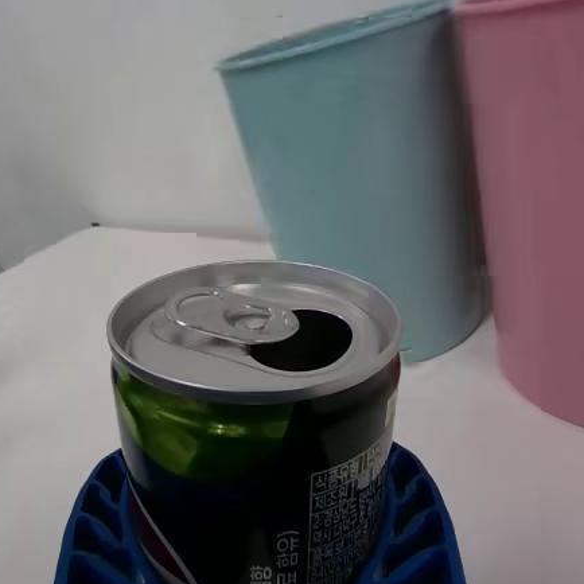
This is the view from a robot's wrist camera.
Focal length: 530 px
Check whether the light blue bin measures more than 20 cm from side to side.
=> No
Estimate the camera's range to the light blue bin. (Unit: cm) No need to be exact.
=> Approx. 30 cm
What would a ruler say the light blue bin is, lengthwise, in cm? No need to be exact.
=> Approx. 26 cm
